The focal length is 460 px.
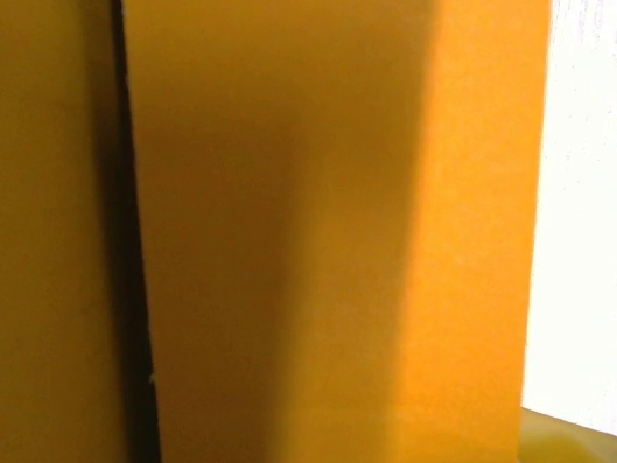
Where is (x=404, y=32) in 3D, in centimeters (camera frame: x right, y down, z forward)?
(0.8, -1.7, 4.0)

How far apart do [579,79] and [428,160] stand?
128 millimetres

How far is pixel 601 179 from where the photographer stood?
0.471ft

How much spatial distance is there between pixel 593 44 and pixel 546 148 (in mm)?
33

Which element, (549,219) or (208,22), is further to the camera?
(549,219)

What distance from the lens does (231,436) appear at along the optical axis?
0.154ft

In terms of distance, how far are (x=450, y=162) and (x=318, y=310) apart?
19 mm

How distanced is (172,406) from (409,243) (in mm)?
30

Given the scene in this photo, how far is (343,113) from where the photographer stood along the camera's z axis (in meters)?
0.04

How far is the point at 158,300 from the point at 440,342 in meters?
0.03

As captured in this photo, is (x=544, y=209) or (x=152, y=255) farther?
(x=544, y=209)

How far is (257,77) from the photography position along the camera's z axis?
0.133 feet

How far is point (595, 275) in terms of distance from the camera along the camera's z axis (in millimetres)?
148

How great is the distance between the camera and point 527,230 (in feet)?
0.15

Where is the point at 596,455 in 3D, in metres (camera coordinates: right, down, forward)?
(0.040, 0.031, 0.063)

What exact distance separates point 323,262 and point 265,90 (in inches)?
0.65

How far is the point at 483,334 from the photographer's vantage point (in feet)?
0.15

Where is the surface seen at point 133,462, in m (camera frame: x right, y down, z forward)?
(-0.021, 0.028, 0.054)

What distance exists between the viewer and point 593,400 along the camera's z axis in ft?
0.50

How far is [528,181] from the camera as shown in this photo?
0.04m
